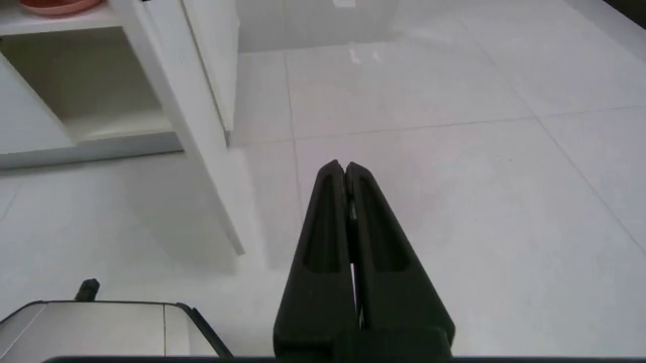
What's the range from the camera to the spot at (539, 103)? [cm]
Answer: about 110.1 cm
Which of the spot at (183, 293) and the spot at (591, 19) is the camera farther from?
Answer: the spot at (591, 19)
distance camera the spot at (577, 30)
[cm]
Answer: about 138.7 cm
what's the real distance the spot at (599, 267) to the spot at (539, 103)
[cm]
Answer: about 60.0 cm
